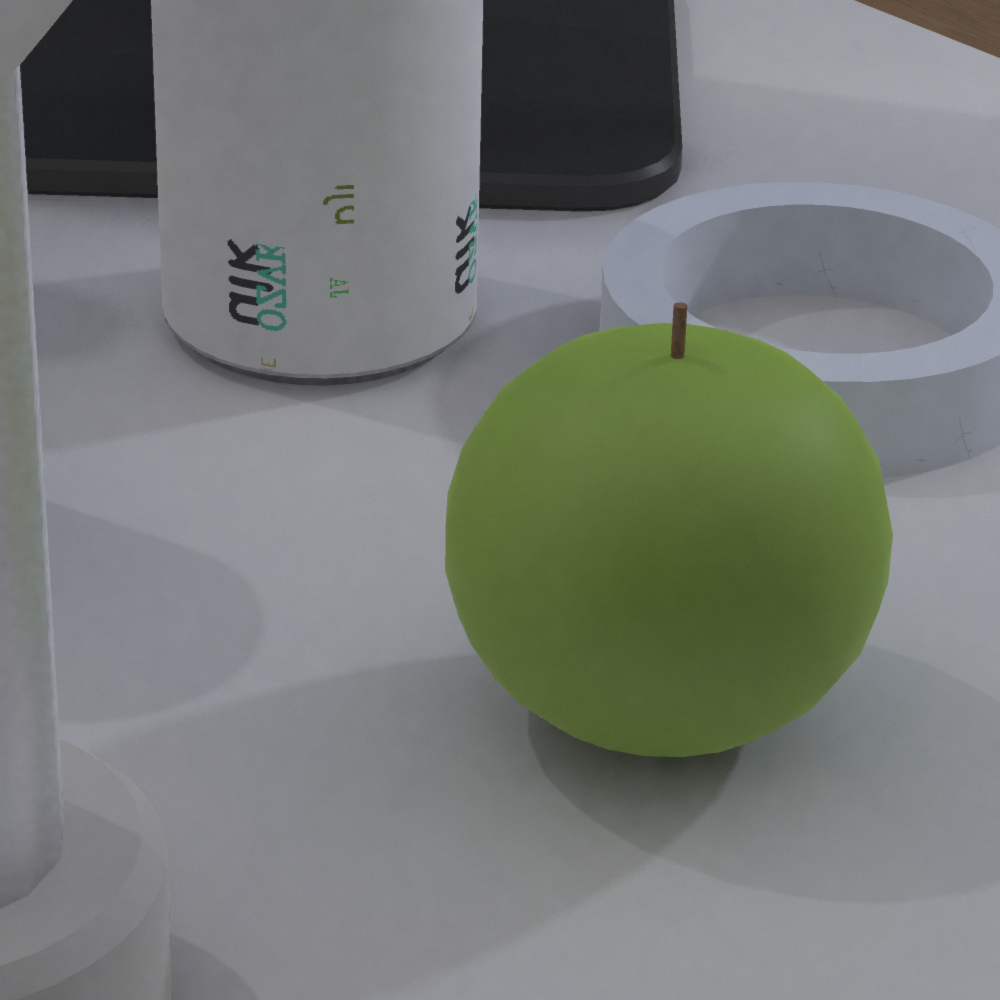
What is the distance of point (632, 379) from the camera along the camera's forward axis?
56.2 centimetres

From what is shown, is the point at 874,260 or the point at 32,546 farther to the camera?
the point at 874,260

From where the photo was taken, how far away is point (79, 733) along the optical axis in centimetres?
59.5

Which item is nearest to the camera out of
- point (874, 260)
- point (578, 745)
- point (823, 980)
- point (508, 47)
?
point (823, 980)

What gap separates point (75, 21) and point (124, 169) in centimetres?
9.7

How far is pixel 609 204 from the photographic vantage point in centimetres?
79.6

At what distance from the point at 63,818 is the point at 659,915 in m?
0.109

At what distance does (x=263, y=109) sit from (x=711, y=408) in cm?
16.6

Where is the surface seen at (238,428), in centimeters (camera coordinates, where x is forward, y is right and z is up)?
(69.7, -5.8, 1.6)

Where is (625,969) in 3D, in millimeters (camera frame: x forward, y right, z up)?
(538, 21, -80)

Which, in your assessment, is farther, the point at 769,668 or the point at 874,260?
the point at 874,260

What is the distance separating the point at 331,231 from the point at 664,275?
3.32 inches

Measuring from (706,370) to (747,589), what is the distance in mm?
42

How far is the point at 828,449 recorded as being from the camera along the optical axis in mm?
561

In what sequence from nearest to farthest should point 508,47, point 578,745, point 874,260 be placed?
point 578,745, point 874,260, point 508,47

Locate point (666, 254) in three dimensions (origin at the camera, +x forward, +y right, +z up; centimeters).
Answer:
(72.7, 3.9, 5.7)

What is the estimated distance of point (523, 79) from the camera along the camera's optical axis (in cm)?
84.6

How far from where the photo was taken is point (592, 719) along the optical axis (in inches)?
22.26

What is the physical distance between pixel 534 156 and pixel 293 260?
0.125m

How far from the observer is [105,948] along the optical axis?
1.607 ft

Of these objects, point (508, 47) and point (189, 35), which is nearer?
point (189, 35)

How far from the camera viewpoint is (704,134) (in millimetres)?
841

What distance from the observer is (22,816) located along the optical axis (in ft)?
1.599
